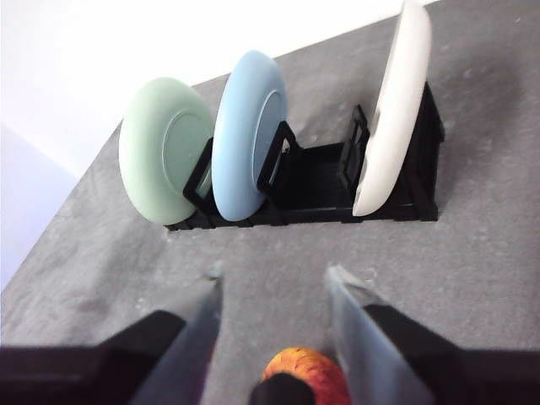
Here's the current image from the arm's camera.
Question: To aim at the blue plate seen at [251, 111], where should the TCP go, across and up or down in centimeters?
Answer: left 2.3 cm, up 2.0 cm

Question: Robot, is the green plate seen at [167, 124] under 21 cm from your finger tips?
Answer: no

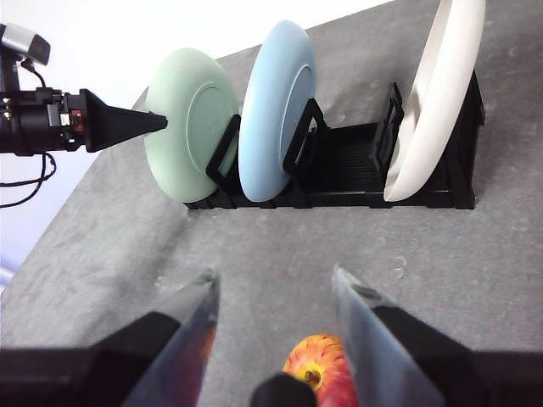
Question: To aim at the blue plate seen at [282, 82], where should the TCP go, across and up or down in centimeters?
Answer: right 0.4 cm, up 4.8 cm

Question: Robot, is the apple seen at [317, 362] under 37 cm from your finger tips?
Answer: yes

